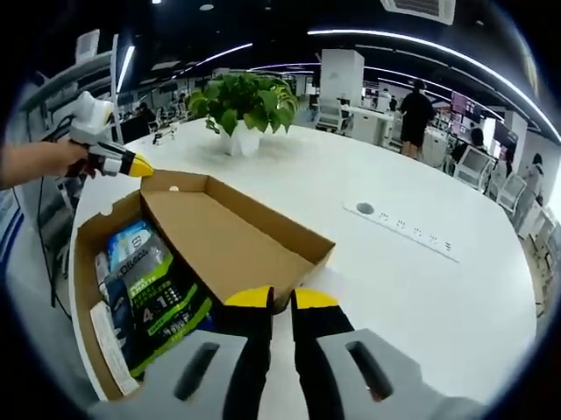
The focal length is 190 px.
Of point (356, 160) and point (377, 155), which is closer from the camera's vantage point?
point (356, 160)

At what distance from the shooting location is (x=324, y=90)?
4562 mm

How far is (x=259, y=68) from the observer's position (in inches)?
200.18

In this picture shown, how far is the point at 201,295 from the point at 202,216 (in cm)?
14.5

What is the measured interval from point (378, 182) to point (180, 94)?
22.386ft

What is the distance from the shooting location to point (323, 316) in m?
0.07

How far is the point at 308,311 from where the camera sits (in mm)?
80

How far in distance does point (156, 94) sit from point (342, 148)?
22.163 ft

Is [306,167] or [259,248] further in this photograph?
[306,167]

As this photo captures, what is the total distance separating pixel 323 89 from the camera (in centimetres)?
455.7

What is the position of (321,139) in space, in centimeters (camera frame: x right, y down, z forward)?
(18.8, -31.4, 81.0)

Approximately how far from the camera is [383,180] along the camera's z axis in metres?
0.48

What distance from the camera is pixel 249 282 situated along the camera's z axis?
0.523 feet

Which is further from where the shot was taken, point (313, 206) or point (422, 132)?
point (422, 132)

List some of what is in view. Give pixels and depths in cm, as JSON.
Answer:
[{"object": "pale blue pack", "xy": [131, 238], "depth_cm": 23.3}, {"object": "lid", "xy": [232, 241], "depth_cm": 22.8}, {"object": "green-and-black pack", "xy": [162, 302], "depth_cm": 12.9}]

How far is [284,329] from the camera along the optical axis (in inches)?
7.02

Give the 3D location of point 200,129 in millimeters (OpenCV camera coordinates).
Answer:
(-544, -525, 1083)

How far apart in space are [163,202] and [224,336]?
26.2 cm
